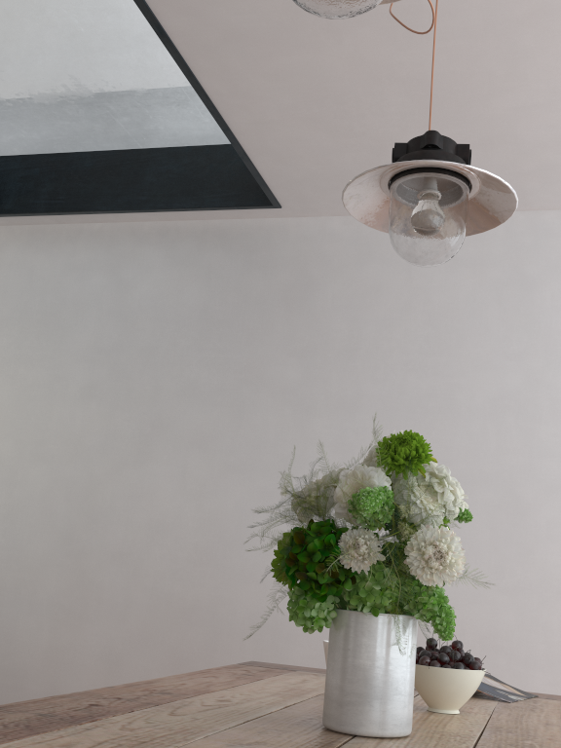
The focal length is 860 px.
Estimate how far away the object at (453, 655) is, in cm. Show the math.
Edges: (416, 654), (481, 660)
Real size: about 11.9 cm
Size in pixels = sqrt((481 - 416)^2 + (660 - 654)^2) = 65 px
Depth = focal length * real size / size in pixels = 860 * 11.9 / 65 = 157.4 cm
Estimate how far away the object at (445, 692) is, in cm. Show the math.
Edges: (415, 678), (483, 678)
Real size: about 12.3 cm
Size in pixels = 483 - 415 = 68 px
Depth = focal length * real size / size in pixels = 860 * 12.3 / 68 = 155.6 cm
